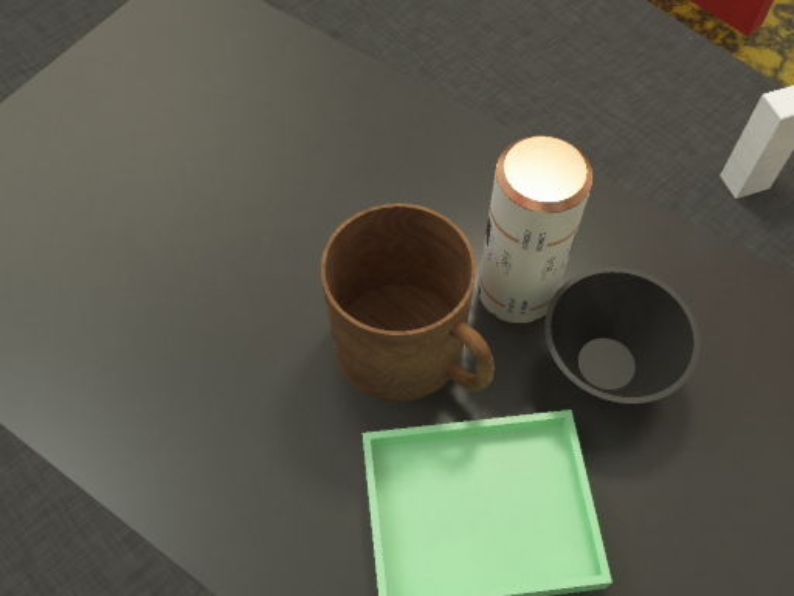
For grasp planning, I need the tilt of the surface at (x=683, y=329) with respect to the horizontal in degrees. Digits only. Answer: 63
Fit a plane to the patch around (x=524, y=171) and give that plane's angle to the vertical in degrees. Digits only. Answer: 90
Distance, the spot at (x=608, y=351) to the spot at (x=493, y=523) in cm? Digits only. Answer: 13.9
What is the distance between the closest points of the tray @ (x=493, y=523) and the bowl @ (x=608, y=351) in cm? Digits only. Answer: 1.5
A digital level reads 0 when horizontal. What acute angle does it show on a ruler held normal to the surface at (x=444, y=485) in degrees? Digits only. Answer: 90
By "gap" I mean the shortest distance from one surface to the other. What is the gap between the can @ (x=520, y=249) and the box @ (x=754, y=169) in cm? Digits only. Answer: 15.7
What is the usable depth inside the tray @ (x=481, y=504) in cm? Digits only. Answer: 1.3
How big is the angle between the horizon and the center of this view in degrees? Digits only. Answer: 60
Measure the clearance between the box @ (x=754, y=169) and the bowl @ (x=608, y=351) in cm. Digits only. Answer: 12.8
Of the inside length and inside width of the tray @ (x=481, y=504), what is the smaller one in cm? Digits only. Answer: 9.4
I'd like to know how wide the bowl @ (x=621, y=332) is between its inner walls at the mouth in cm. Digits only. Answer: 8.5
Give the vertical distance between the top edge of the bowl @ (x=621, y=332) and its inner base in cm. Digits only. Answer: 4.4
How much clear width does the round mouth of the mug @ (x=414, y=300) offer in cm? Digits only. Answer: 8.3
